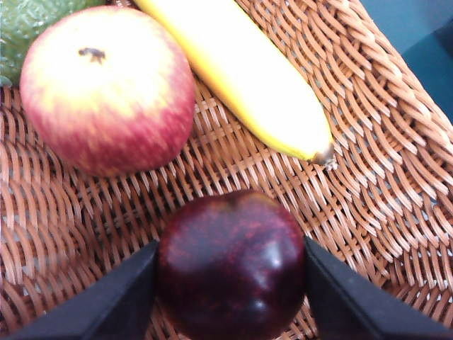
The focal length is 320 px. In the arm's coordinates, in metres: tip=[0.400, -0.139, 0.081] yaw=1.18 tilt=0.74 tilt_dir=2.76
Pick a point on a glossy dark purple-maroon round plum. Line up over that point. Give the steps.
Glossy dark purple-maroon round plum: at (230, 262)
Going straight down, the gripper lands at: (234, 247)
Gap right in the picture ~ -0.001 m
Gap up in the picture ~ -0.008 m
Picture right, in the arm's axes = (cos(yaw), sin(yaw)) = (cos(1.18), sin(1.18)) = (0.381, 0.925)
Picture up, in the arm's axes = (-sin(yaw), cos(yaw)) = (-0.925, 0.381)
Move = gap right * picture right + gap up * picture up = -0.001 * (0.381, 0.925) + (-0.008) * (-0.925, 0.381) = (0.007, -0.004) m
New position = tip + move = (0.400, -0.139) + (0.007, -0.004) = (0.407, -0.143) m
Length of the move = sqrt(0.007**2 + (-0.004)**2) = 0.008 m
Lined up to begin with (within 0.02 m)? 0.008 < 0.02, so yes
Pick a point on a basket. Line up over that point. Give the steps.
Basket: at (379, 210)
Going straight down, the gripper lands at: (234, 247)
Gap right in the picture ~ 0.073 m
Gap up in the picture ~ 0.022 m
Picture right, in the arm's axes = (cos(yaw), sin(yaw)) = (cos(1.18), sin(1.18)) = (0.381, 0.925)
Picture up, in the arm's axes = (-sin(yaw), cos(yaw)) = (-0.925, 0.381)
Move = gap right * picture right + gap up * picture up = 0.073 * (0.381, 0.925) + 0.022 * (-0.925, 0.381) = (0.007, 0.076) m
New position = tip + move = (0.400, -0.139) + (0.007, 0.076) = (0.407, -0.063) m
Length of the move = sqrt(0.007**2 + 0.076**2) = 0.076 m
Lined up to begin with (within 0.02 m)? 0.076 >= 0.02, so no
